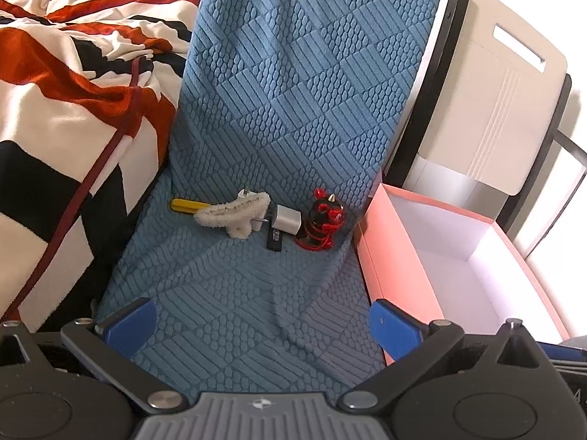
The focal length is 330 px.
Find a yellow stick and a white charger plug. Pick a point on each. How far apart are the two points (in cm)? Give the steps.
Yellow stick: at (183, 206), depth ~ 53.3 cm
White charger plug: at (286, 220), depth ~ 54.7 cm
Offset in the image plane ~ 17.3 cm
Depth offset = 54.7 - 53.3 = 1.4 cm
Total distance = sqrt(offset in the image plane**2 + depth offset**2) = sqrt(17.3**2 + 1.4**2) = 17.4 cm
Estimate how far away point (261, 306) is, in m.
0.433
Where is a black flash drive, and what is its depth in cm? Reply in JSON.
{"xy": [274, 241], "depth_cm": 53.5}
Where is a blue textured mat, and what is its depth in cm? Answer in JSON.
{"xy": [264, 301], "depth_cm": 44.0}
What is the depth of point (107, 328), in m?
0.095
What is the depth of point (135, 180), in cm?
44.1
